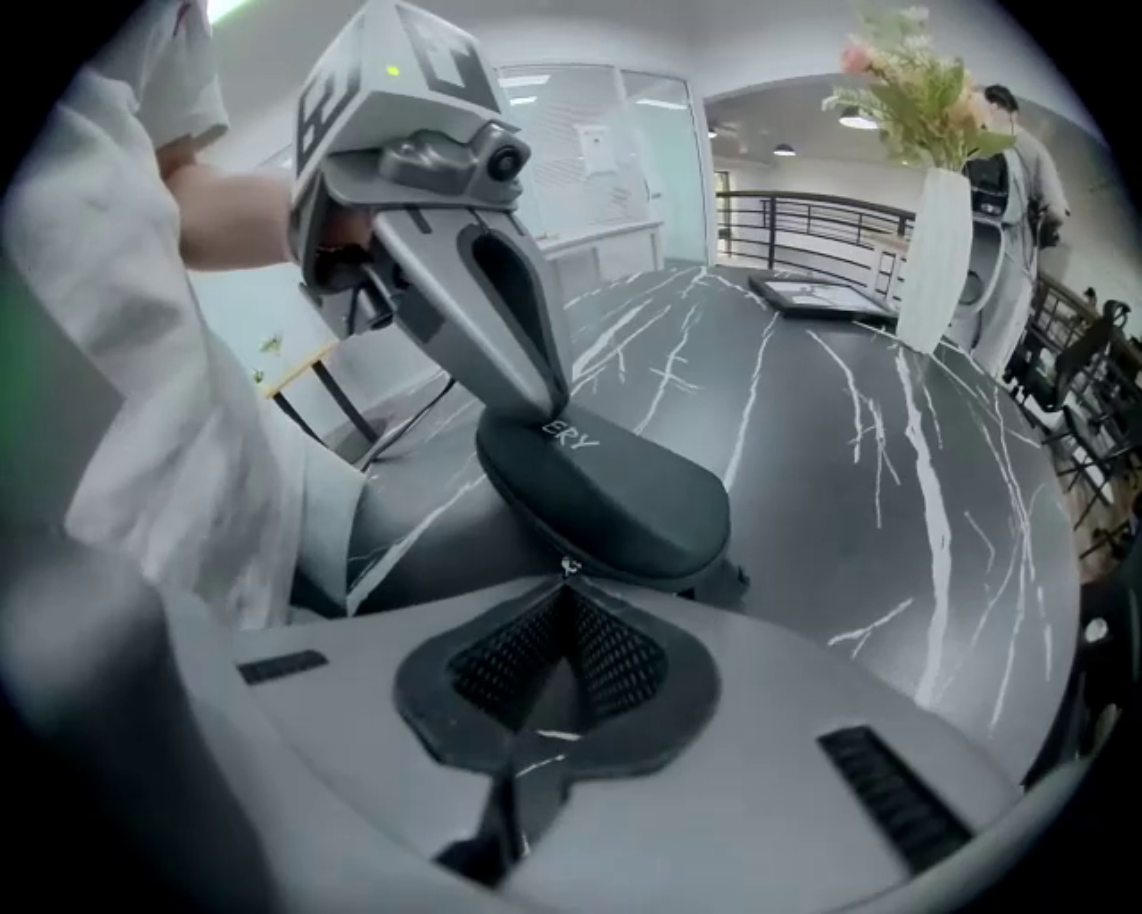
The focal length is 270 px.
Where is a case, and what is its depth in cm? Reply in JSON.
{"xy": [614, 500], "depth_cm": 9.1}
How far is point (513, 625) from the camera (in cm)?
6.7
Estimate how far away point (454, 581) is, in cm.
14.1
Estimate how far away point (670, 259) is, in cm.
271.3
